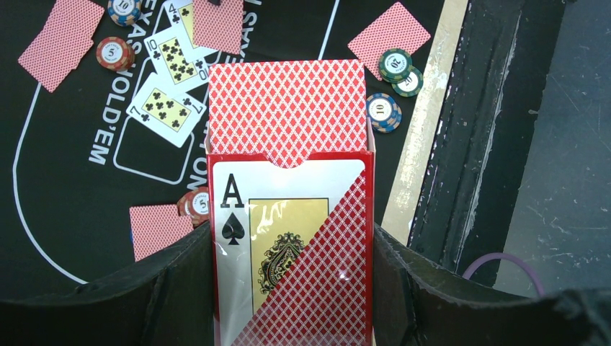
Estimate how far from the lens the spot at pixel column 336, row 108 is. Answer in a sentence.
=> It's about 12.2 cm away.
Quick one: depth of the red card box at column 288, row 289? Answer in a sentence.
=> I'd estimate 11.9 cm.
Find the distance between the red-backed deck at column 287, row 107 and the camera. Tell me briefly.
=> Around 12.2 cm.
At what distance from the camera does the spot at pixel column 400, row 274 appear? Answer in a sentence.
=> I'd estimate 8.6 cm.
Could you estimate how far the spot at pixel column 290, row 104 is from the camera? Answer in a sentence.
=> It's about 12.2 cm away.
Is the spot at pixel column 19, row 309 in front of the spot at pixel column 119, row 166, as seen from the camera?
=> Yep.
